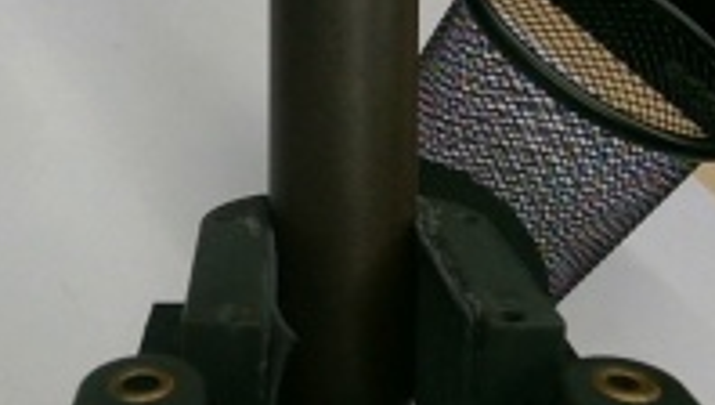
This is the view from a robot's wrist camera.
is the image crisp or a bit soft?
A bit soft and grainy

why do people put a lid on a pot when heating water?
It traps the heat so the water boils sooner.

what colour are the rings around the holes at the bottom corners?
They're a brassy gold colour.

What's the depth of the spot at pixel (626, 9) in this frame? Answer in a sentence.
The camera is separated from the spot at pixel (626, 9) by 9.8 in.

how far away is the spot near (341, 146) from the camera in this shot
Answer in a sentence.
From the viewpoint of this photo, the spot near (341, 146) is 3.0 in away.

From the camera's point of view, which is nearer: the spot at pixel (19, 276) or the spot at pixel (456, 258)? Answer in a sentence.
Weighing the spot at pixel (19, 276) against the spot at pixel (456, 258) for camera distance, the nearer is the spot at pixel (456, 258).

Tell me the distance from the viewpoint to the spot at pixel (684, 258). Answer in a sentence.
From where the picture was taken, the spot at pixel (684, 258) is about 13.6 in away.

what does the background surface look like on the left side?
Plain, pale grey-white

